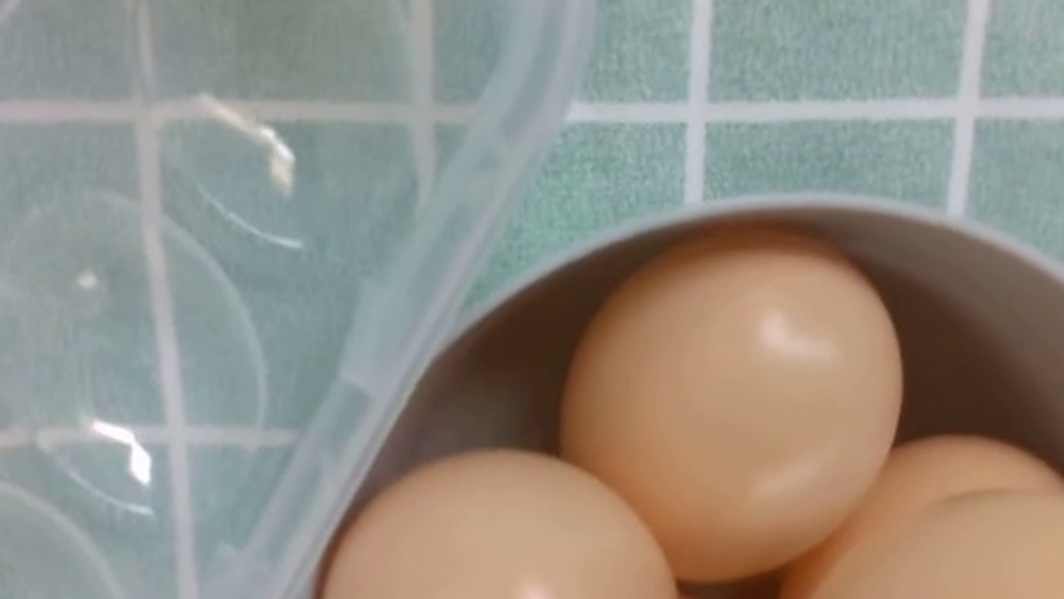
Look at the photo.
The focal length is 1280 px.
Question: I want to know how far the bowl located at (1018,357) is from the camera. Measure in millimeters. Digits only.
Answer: 172

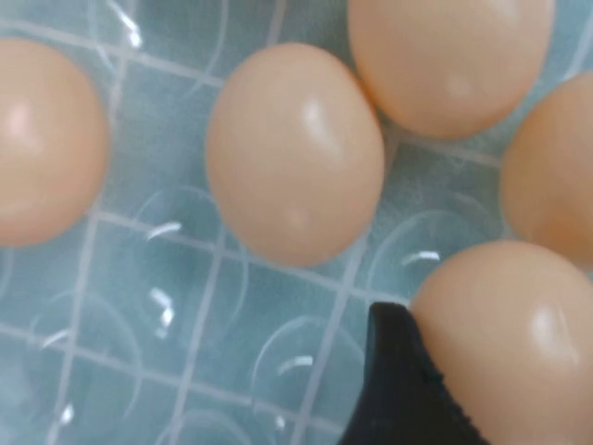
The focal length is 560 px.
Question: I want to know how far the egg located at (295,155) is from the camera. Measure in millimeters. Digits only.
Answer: 115

